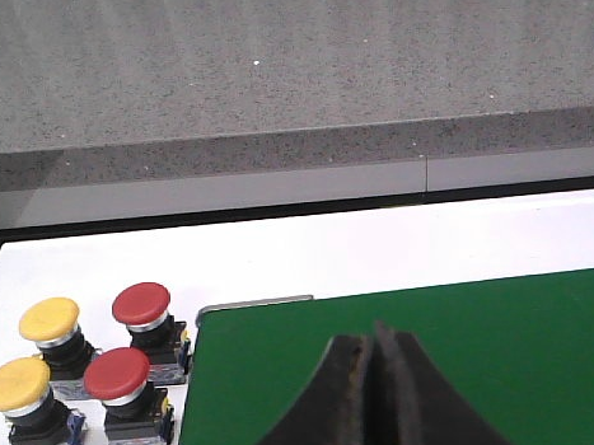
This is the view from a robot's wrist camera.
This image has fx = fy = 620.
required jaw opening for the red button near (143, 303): 37 mm
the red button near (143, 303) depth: 424 mm
